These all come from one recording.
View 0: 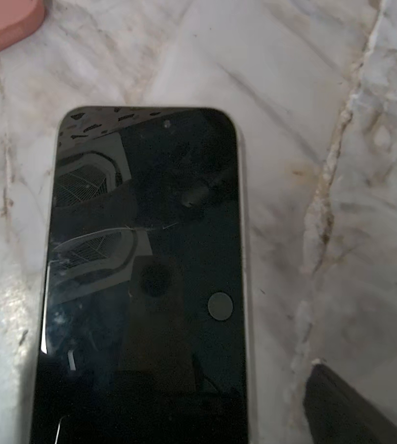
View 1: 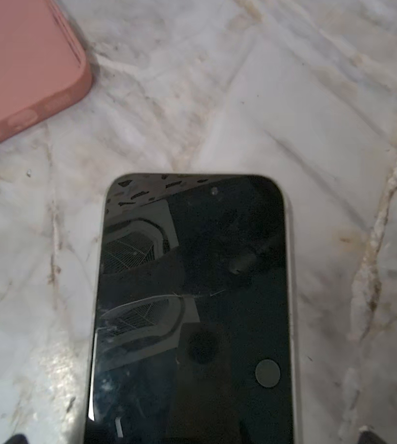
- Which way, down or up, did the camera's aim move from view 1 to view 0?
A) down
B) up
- A
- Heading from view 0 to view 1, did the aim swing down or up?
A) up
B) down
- A
